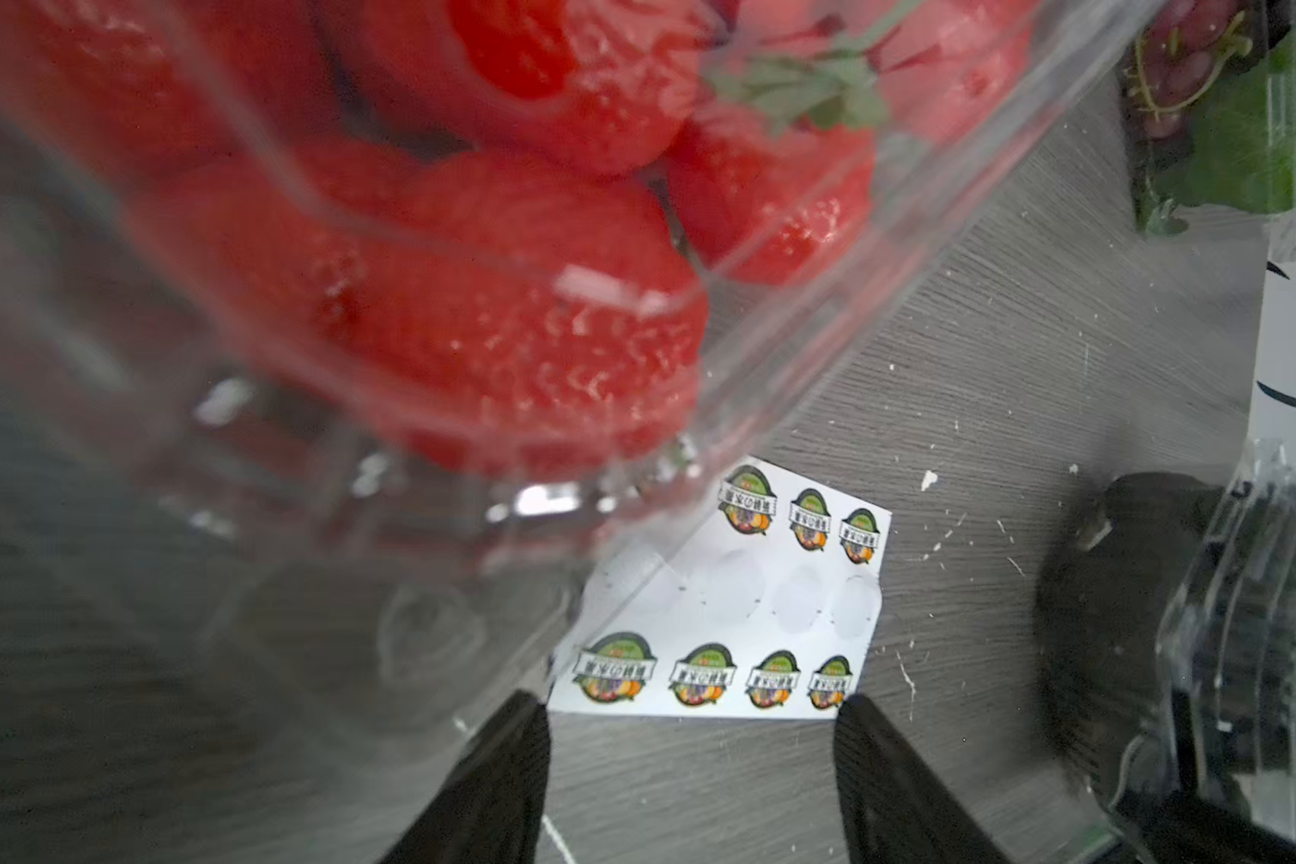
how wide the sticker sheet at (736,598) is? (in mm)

69 millimetres

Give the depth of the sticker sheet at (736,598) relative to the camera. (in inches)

6.0 inches

